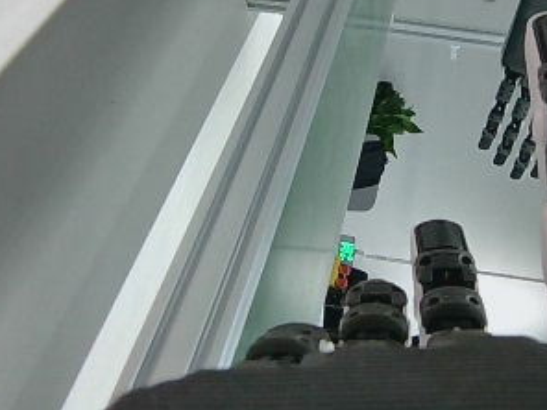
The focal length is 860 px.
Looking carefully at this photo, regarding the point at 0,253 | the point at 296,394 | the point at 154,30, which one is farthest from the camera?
the point at 154,30

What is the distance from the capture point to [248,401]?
0.090 metres

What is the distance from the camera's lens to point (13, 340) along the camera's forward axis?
655 mm

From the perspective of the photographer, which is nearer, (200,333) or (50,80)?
(200,333)

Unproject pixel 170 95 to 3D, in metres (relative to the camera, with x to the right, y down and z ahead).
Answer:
(-0.105, -0.115, 0.906)

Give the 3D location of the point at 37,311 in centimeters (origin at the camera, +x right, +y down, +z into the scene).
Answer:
(-17.4, 7.8, 68.4)

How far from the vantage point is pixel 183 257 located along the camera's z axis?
441 millimetres

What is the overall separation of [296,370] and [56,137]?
589 mm

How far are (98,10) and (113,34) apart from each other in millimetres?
42

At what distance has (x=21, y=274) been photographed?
2.117 ft

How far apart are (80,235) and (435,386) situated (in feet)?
2.193

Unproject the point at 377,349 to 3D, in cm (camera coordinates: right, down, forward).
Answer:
(1.2, 1.7, 10.0)

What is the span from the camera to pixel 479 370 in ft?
0.311

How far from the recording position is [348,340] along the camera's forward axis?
210 mm

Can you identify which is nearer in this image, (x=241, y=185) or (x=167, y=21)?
(x=241, y=185)

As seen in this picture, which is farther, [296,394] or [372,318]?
[372,318]

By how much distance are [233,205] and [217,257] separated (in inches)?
1.51

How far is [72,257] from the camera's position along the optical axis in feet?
2.404

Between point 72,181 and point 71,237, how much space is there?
0.155ft

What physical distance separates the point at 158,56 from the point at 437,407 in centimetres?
78.5

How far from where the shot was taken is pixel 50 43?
614mm

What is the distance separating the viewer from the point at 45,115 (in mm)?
630

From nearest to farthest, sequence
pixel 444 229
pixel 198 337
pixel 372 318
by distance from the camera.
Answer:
pixel 372 318 → pixel 444 229 → pixel 198 337
